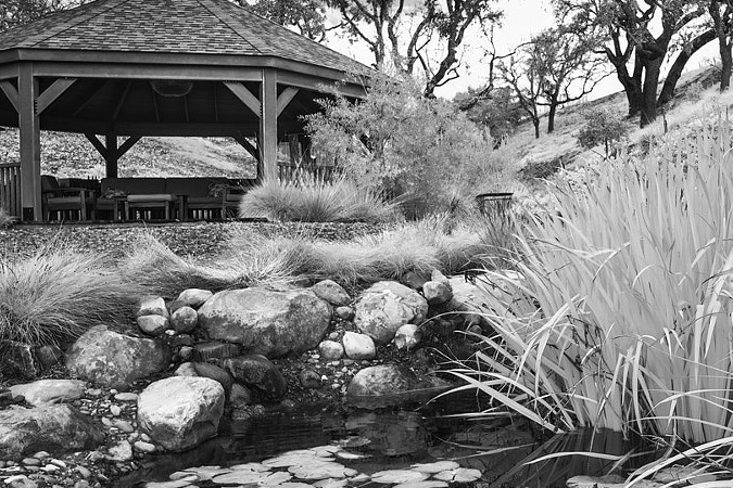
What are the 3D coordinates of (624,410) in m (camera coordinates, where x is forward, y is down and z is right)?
(3.18, 0.75, 1.15)

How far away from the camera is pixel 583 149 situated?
22101 mm

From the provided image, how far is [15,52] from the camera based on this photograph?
1211cm

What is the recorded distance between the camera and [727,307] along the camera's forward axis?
260 cm

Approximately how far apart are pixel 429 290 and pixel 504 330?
1.88 metres

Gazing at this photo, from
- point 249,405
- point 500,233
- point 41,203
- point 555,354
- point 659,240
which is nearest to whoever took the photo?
point 659,240

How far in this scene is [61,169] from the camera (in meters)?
23.4

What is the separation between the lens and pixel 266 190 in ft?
34.1

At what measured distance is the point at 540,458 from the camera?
299cm

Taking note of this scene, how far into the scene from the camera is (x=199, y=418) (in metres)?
4.28

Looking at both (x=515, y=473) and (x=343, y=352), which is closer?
(x=515, y=473)

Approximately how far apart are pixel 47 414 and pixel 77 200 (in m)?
8.71

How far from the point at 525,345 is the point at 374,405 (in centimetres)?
146

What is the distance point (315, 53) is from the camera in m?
14.0

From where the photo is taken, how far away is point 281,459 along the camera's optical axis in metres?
3.59

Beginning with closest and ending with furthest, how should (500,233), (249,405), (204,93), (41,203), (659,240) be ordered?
1. (659,240)
2. (249,405)
3. (500,233)
4. (41,203)
5. (204,93)

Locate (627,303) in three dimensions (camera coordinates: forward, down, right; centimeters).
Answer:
(301, 25, 110)

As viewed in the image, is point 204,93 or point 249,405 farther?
point 204,93

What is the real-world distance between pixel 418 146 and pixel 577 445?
28.3 feet

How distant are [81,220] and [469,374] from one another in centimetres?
1007

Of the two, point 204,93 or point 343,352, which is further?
point 204,93

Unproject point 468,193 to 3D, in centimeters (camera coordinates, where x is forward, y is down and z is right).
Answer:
(1167, -78, 165)

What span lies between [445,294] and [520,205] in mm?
1329
